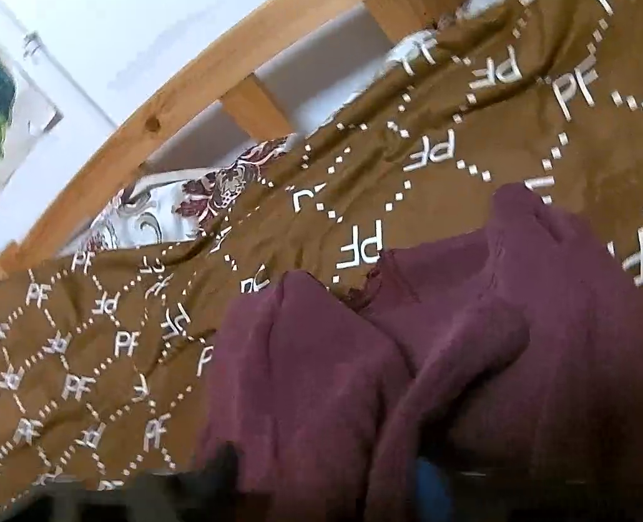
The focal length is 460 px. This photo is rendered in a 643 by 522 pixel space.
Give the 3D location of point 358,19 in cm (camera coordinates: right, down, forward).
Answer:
(3.9, -26.0, 45.0)

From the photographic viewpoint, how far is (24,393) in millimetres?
414

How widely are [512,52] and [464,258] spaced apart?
0.141 m

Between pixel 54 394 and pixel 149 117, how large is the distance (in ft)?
1.086

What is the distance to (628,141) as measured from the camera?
179 mm

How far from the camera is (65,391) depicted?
0.413m

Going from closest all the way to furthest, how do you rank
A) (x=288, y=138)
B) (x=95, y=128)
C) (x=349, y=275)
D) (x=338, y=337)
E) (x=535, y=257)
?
(x=535, y=257) → (x=338, y=337) → (x=349, y=275) → (x=288, y=138) → (x=95, y=128)

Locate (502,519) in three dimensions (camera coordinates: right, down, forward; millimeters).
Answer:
(33, 45, 69)

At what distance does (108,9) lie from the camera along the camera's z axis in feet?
1.615

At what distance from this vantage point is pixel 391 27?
0.432 metres

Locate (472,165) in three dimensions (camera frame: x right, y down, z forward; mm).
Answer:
(83, -55, 248)

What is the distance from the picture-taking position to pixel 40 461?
0.372 meters

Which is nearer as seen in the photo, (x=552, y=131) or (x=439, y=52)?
(x=552, y=131)

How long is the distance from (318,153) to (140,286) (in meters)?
0.247

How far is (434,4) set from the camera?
1.343 ft

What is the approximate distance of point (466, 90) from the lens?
0.261 metres

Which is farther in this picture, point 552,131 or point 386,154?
point 386,154

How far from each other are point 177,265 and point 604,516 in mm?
462

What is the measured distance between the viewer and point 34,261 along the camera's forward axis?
653mm

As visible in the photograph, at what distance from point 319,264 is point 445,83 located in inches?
5.69

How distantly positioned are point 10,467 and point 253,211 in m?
0.358

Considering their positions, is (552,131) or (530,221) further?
(552,131)

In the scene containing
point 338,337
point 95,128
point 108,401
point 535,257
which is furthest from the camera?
point 95,128
